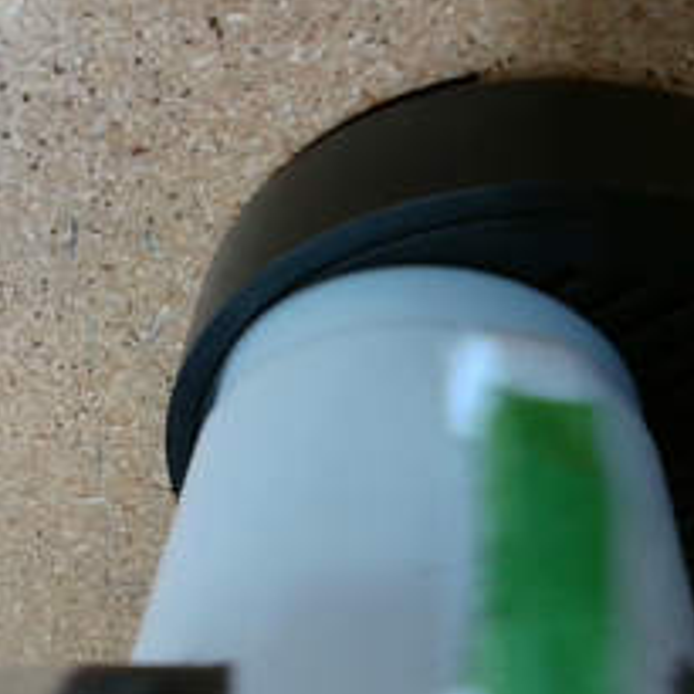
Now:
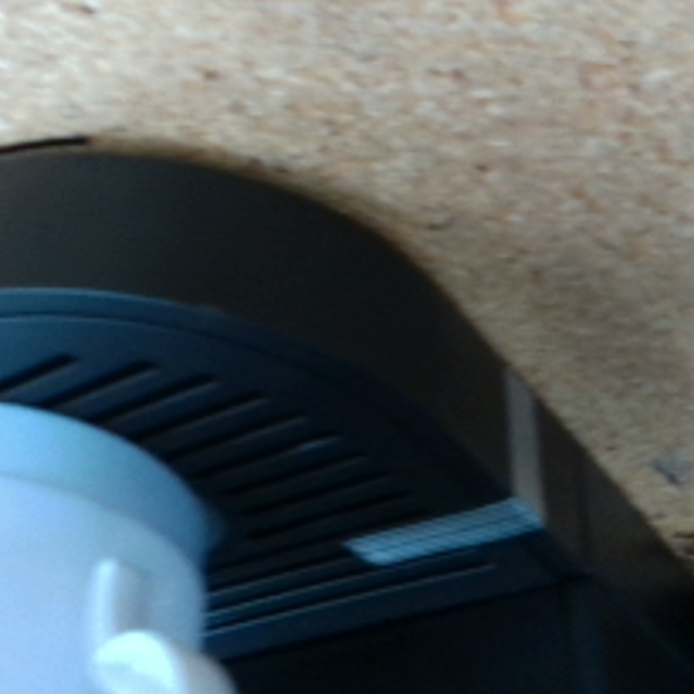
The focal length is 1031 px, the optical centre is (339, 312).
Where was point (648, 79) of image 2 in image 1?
out of view
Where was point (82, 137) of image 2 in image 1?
[473, 74]
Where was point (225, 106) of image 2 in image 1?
[624, 13]
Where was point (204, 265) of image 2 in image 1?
[639, 155]
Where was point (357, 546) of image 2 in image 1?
out of view
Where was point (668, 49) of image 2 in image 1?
out of view
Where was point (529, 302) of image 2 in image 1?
out of view
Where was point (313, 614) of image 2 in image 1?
out of view
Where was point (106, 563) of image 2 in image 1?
moved
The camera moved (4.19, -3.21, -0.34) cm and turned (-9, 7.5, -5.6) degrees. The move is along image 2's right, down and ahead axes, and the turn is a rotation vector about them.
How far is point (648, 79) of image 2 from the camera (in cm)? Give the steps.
In image 1: out of view, so can't triangulate
Depth ≈ 13.8 cm
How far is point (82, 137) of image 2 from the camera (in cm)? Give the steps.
In image 1: (473, 74)
Lens distortion: small
Without the rotation = (473, 74) rotated by (9, -7.5, 5.6) degrees = (372, -93)
Parallax in x = 372 - 82 = 290 px
Pixels from centre = 372 - 339 = 33 px
Depth = (focal length × move right - pixels from centre × move ahead) / parallax = (1031 × 4.19 - 33 × (-0.34)) / 290 = (4319.89 - (-11.22)) / 290 = 4331.11 / 290 = 14.9 cm
